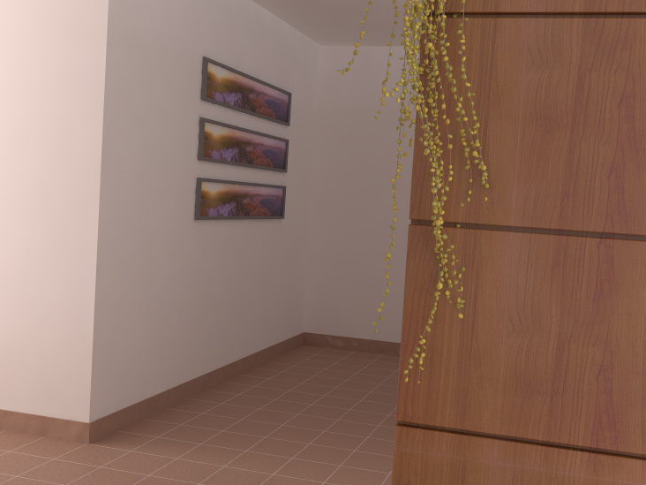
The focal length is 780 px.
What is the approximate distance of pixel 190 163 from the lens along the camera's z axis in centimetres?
454

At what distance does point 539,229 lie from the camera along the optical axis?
4.80ft

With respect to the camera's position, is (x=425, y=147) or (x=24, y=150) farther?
(x=24, y=150)

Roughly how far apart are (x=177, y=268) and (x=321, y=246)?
222 cm

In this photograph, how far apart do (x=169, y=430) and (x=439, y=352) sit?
9.32ft

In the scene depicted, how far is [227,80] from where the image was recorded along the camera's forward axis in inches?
193

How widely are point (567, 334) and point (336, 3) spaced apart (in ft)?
13.2

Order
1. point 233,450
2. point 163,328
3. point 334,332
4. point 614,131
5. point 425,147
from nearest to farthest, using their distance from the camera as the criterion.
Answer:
1. point 614,131
2. point 425,147
3. point 233,450
4. point 163,328
5. point 334,332

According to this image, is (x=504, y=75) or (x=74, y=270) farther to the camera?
(x=74, y=270)

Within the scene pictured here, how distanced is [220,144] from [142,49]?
993 millimetres

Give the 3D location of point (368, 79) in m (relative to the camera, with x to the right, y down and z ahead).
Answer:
(0.37, -1.33, 6.39)

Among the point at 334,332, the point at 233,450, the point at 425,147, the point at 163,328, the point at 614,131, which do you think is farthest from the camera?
the point at 334,332

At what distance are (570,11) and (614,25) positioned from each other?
84mm

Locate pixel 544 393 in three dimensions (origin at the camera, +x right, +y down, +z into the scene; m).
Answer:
(0.42, 0.28, 1.45)

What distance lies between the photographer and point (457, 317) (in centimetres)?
150

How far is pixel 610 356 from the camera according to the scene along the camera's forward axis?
1.41 m

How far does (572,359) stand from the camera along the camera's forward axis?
1434mm

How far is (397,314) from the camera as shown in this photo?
6.38 metres

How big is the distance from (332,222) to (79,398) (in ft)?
10.2

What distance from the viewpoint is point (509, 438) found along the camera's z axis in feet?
4.91

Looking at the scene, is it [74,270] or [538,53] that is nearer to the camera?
[538,53]

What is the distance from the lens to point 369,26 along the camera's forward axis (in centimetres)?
565

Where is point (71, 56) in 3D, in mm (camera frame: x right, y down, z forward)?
(-1179, -873, 3759)
